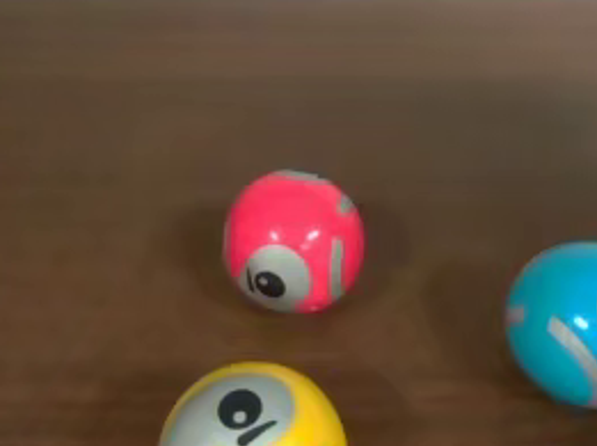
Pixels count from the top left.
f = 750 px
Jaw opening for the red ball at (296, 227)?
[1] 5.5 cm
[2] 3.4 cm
[1]
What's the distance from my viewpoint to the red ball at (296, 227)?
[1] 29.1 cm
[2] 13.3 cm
[1]
